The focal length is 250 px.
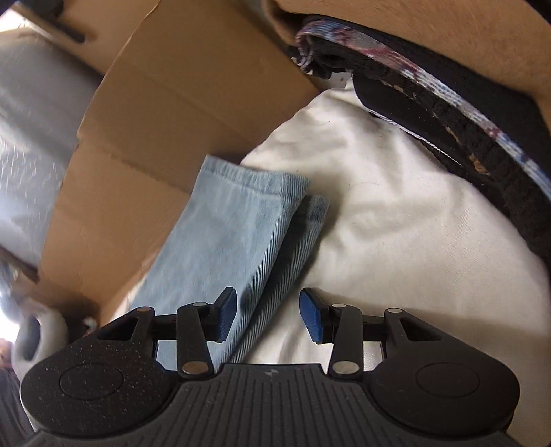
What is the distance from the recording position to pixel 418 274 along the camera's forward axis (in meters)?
0.118

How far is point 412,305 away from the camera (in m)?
0.113

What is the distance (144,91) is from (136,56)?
1.88 inches

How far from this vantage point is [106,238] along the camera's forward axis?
0.445 m

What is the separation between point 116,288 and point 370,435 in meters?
0.701

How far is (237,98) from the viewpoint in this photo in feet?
0.889

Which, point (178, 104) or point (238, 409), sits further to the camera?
point (178, 104)

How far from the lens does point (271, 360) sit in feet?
0.515

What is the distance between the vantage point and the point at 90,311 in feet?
2.035

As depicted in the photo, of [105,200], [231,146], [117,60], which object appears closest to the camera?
[117,60]

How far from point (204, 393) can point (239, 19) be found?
0.986 ft

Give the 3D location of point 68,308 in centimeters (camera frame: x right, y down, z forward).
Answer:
(-62.6, 22.1, 57.7)

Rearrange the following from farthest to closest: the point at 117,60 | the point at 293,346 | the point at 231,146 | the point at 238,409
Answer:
the point at 231,146 > the point at 117,60 > the point at 293,346 > the point at 238,409

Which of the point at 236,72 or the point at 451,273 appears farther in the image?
the point at 236,72

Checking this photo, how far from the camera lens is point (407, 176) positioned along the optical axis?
0.147m

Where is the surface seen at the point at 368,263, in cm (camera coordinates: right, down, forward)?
(5.6, 1.6, 14.4)

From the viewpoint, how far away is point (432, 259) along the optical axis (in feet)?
0.380

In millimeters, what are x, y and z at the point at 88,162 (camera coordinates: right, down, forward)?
(-288, -115, 313)

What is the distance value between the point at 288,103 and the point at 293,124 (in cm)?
4.2

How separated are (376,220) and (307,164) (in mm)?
94

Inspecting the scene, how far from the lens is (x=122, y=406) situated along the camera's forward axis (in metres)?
0.039

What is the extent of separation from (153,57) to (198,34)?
0.190 feet

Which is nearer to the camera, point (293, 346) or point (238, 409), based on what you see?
point (238, 409)
